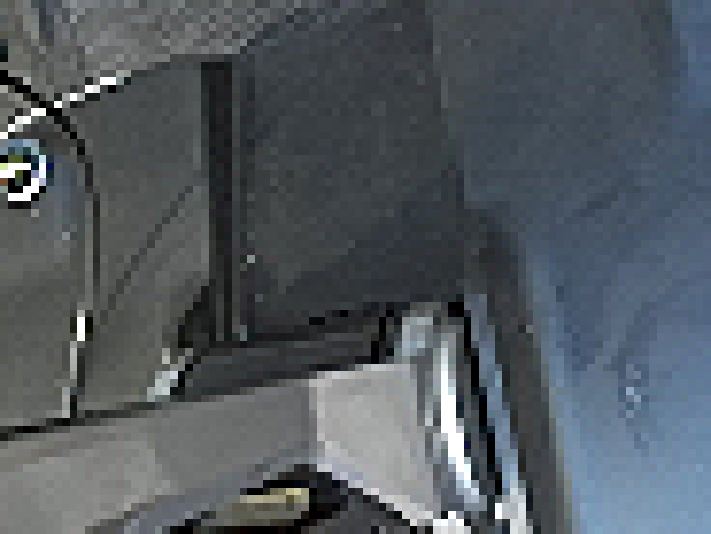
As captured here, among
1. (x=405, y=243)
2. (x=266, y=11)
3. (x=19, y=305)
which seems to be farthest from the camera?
(x=266, y=11)

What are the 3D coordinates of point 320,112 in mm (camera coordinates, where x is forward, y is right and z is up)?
(511, -26, 117)

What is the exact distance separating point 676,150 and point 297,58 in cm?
29.7

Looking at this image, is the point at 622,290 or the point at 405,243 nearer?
the point at 622,290

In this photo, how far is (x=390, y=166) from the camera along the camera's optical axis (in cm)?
47.2

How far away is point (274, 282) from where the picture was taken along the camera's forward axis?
1.612 ft

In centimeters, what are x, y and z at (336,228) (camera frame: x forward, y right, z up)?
(48.0, -1.3, 2.8)

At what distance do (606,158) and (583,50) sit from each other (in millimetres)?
72

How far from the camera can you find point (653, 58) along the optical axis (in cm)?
38.3

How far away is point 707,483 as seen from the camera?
33.2 cm

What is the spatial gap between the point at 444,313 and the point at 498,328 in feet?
0.142

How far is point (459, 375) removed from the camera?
348mm

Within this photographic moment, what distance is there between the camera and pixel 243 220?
0.513m

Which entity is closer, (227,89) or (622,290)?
(622,290)

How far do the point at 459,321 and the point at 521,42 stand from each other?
0.189 m

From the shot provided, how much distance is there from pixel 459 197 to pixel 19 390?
380mm

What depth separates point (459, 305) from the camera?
0.372m

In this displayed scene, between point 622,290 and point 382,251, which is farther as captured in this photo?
point 382,251

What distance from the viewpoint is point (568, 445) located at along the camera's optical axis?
0.359 meters

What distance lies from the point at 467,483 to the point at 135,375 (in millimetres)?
266

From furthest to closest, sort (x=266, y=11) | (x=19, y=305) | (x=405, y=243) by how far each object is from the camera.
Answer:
1. (x=266, y=11)
2. (x=19, y=305)
3. (x=405, y=243)

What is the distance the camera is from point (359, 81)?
50.1 centimetres

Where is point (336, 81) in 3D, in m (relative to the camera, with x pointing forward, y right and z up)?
(0.511, -0.014, 0.141)
